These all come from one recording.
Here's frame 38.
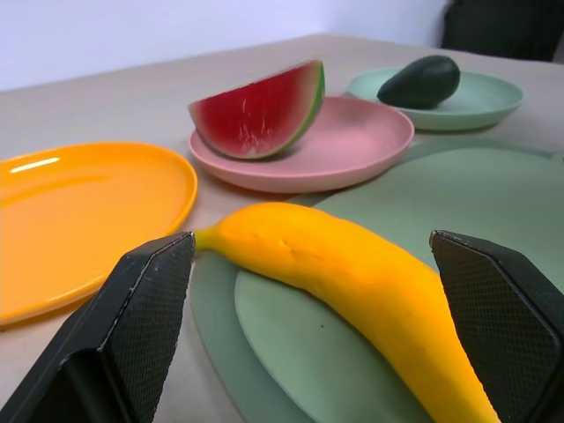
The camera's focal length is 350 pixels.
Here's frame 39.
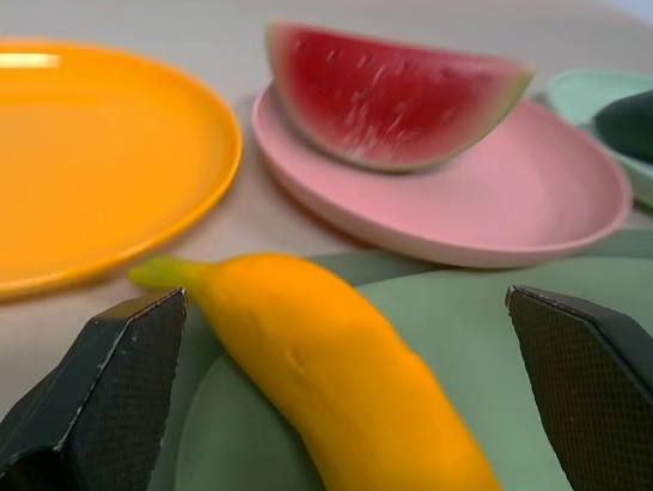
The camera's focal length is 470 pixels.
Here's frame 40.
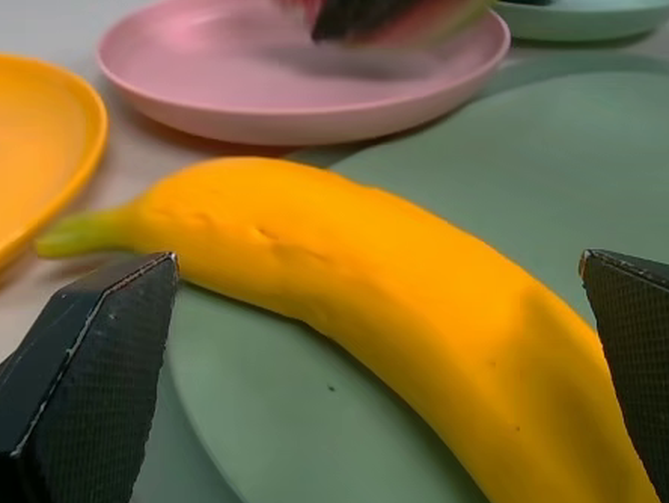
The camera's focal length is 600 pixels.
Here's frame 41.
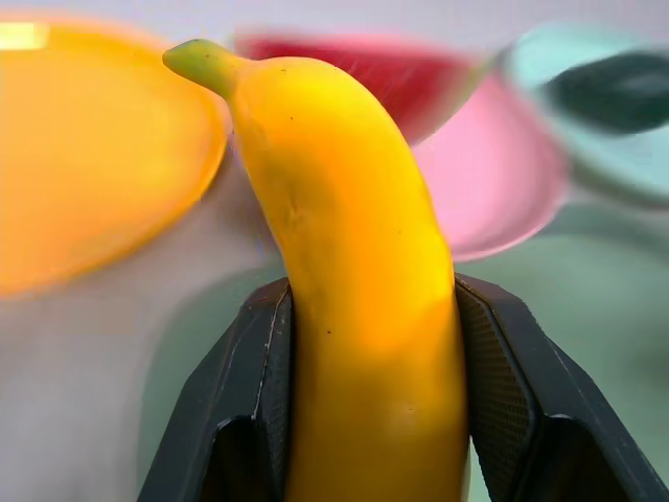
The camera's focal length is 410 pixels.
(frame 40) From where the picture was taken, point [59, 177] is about 0.22m away.
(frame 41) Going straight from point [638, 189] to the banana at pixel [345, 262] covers 0.28m.
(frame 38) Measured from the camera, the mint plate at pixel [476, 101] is 0.40m away.
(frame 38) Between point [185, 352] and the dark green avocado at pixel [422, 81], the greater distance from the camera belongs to the dark green avocado at pixel [422, 81].
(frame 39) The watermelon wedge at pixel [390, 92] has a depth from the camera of 0.24m.
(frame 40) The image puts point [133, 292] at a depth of 0.08m.
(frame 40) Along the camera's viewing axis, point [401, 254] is 0.14m out.
